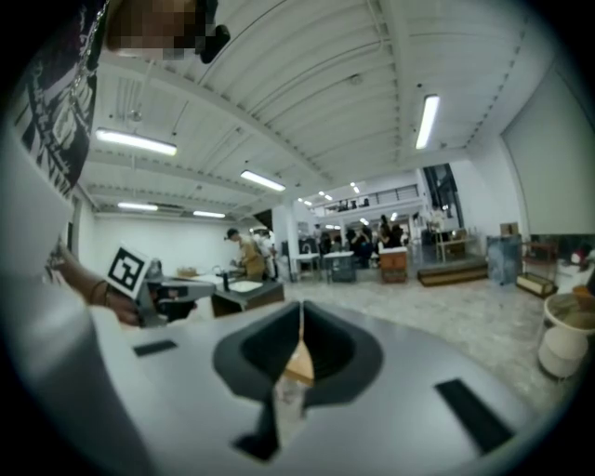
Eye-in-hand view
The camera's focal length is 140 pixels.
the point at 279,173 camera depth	326.2 cm
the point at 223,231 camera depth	627.2 cm
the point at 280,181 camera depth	370.7 cm
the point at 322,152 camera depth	260.1 cm
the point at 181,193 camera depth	333.5 cm
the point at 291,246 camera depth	459.5 cm
